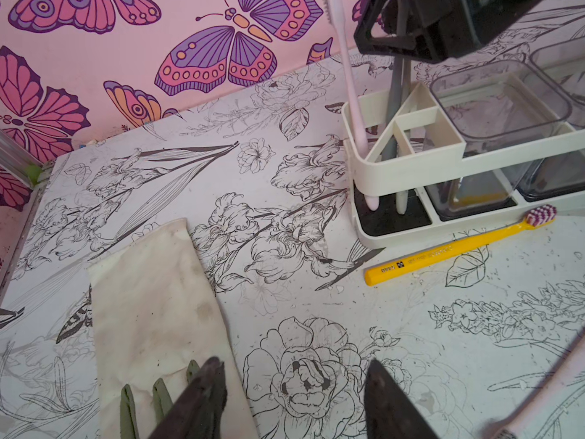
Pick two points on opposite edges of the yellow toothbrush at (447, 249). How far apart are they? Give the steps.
Physical size ≈ 18.0 cm
Edge pixels: (365, 280), (556, 210)
Size in the image = √((556 − 365)² + (280 − 210)²) = 203 px
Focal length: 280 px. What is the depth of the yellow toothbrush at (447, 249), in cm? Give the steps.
Depth = focal length × physical size / size in the image = 280 × 18.0 / 203 = 24.8 cm
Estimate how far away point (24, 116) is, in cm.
48.1
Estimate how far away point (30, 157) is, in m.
0.527
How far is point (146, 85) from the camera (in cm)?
49.4
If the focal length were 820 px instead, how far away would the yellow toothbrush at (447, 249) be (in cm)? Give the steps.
Depth = focal length × physical size / size in the image = 820 × 18.0 / 203 = 72.7 cm
